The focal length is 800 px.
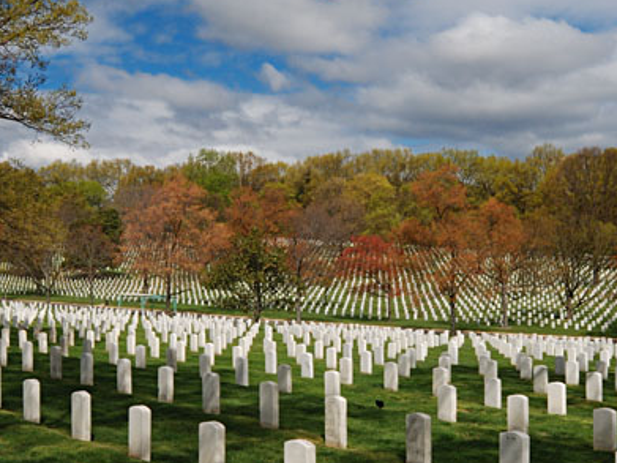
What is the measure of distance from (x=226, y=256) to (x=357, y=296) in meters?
17.5

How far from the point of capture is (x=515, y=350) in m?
21.8

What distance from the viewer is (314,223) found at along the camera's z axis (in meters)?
69.3

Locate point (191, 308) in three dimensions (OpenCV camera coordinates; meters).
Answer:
(-7.49, 5.06, 53.14)

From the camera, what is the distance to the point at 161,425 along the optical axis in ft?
36.7

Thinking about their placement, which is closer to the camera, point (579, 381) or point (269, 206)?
point (579, 381)

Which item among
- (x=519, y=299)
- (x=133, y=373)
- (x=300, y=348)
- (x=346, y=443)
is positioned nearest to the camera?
(x=346, y=443)

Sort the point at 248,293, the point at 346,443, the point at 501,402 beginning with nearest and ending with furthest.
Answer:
the point at 346,443, the point at 501,402, the point at 248,293

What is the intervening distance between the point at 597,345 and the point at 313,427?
45.7 feet

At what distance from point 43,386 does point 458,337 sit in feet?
56.1

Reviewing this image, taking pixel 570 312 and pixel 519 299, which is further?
pixel 519 299

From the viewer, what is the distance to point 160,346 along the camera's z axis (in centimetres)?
2324

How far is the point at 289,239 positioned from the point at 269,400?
4901cm

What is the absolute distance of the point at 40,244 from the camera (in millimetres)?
24196

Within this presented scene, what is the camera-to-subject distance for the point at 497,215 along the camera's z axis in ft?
152

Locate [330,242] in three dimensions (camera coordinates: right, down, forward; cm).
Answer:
(193, 91, 6528)

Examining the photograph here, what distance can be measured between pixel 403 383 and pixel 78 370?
22.3 feet

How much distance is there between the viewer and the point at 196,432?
430 inches

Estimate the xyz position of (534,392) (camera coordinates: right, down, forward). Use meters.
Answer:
(4.46, 3.17, 15.43)

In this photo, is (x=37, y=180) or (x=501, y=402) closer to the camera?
(x=501, y=402)

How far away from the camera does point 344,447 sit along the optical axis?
10069 mm

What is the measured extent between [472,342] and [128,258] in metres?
31.3

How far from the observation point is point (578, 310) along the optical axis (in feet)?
159
